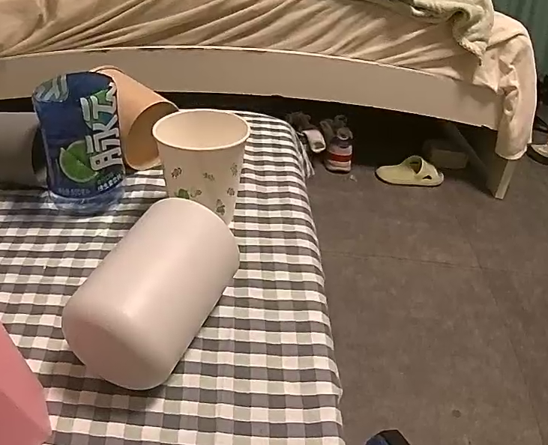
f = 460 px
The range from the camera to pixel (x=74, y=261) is 325 millimetres.
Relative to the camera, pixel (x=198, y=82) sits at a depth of 1262 millimetres.
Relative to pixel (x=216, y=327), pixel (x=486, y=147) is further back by 1298 millimetres.
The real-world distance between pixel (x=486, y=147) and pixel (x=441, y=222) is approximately 462 millimetres.
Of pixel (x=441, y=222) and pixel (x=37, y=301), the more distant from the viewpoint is pixel (x=441, y=222).
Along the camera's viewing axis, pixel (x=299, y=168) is 470 millimetres out.
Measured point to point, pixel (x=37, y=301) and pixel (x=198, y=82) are 1072 millimetres apart.
